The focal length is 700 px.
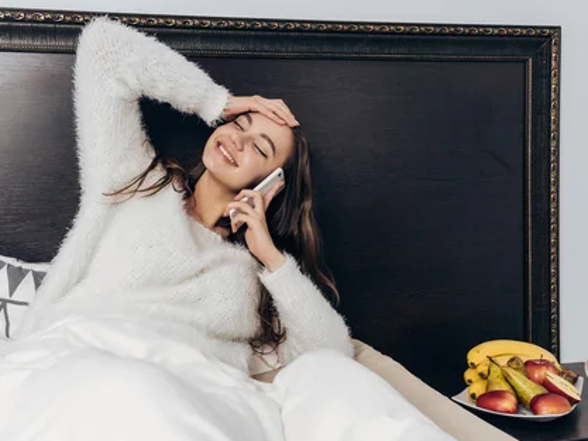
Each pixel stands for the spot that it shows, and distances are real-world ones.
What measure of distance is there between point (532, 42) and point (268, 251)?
3.47ft

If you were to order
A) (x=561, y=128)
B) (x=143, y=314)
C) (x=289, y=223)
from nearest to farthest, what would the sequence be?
(x=143, y=314) < (x=289, y=223) < (x=561, y=128)

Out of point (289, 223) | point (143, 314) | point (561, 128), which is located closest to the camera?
point (143, 314)

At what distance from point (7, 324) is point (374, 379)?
0.93 meters

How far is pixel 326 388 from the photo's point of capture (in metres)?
1.16

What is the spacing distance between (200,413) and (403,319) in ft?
4.03

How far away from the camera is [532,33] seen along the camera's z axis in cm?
209

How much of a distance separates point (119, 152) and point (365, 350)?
793 millimetres

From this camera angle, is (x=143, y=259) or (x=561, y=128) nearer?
(x=143, y=259)

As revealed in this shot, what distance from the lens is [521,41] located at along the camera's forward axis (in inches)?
82.2

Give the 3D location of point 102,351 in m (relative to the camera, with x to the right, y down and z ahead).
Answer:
(-0.30, 0.21, 1.09)

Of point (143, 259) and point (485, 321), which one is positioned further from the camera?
point (485, 321)

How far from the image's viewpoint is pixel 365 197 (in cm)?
200

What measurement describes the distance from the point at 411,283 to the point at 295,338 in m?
0.51

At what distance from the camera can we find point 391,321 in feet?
6.68

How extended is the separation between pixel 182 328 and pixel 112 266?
22 cm

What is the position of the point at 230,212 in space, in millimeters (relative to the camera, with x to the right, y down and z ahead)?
(-154, -20, 1698)

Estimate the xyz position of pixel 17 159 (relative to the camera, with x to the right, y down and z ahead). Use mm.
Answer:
(-703, -154, 1755)

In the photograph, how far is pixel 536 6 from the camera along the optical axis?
2174 millimetres

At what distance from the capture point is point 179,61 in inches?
67.2

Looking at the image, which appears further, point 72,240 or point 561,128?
point 561,128

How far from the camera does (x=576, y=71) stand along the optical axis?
87.1 inches

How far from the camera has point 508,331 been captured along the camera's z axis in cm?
214
